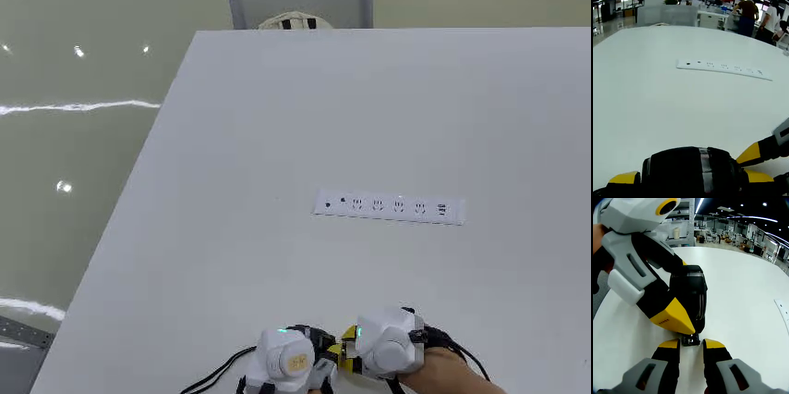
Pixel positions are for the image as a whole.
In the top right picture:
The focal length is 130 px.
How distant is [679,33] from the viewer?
609mm

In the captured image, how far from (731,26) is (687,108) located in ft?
11.019

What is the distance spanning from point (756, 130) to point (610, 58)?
0.472m

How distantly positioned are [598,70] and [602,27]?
5.447 metres

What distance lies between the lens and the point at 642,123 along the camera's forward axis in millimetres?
193

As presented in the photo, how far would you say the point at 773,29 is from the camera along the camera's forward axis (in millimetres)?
2087

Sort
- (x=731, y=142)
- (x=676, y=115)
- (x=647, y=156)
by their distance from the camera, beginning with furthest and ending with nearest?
(x=676, y=115)
(x=731, y=142)
(x=647, y=156)

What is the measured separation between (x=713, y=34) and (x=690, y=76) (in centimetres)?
51.7

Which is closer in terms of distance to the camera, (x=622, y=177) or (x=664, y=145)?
(x=622, y=177)

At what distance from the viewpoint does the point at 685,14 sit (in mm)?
826

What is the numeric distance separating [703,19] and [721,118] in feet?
10.071

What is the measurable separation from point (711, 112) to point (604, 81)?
10.53 inches

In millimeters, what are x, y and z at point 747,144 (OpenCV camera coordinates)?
(91, 73, 180)

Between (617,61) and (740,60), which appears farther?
(740,60)

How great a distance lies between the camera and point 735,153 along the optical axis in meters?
0.168

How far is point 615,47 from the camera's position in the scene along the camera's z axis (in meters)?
0.441

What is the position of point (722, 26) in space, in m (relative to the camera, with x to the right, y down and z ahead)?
(0.775, -1.897, 2.895)

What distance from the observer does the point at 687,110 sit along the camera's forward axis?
0.729 feet

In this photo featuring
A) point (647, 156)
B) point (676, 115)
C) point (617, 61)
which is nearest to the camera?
point (647, 156)

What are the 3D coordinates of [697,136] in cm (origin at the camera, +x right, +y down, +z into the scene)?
(0.9, 5.7, 18.6)

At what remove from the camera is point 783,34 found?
2.148 metres

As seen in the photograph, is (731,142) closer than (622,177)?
No

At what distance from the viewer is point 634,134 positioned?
17.7cm
